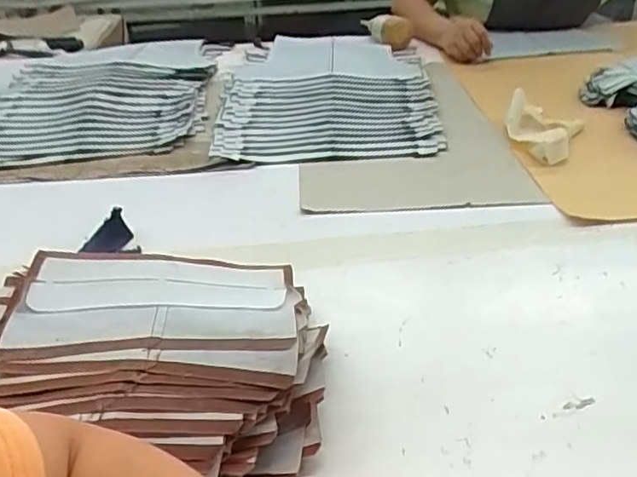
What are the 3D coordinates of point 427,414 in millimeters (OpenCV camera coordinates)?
(93, 151, 509)

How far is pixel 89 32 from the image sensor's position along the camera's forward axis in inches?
67.13

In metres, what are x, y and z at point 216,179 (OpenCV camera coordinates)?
(-0.149, -0.086, 0.864)

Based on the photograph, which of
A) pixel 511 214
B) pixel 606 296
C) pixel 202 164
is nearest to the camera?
pixel 606 296

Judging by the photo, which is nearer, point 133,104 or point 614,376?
point 614,376

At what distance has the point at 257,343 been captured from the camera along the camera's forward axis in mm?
470

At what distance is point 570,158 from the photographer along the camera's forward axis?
0.82 meters

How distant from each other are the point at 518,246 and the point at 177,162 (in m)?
0.53

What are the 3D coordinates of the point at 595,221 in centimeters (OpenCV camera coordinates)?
(33.2, -2.0, 71.6)

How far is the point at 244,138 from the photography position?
0.97 metres

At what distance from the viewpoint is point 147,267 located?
54.0 cm

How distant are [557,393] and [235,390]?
0.28m

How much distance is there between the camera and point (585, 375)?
1.729 feet

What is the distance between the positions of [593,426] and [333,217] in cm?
39.3

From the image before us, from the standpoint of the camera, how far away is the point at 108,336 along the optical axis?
1.530 feet

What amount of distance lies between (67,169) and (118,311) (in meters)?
0.46

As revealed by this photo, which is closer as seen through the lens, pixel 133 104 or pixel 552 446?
pixel 552 446

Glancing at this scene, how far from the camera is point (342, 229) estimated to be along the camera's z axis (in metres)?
0.76

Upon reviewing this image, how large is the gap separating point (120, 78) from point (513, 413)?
82.1cm

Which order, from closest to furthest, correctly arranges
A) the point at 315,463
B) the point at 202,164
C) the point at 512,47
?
1. the point at 315,463
2. the point at 202,164
3. the point at 512,47

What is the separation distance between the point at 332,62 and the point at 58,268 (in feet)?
2.30

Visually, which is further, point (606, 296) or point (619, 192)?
point (619, 192)

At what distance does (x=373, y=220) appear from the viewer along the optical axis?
756 millimetres
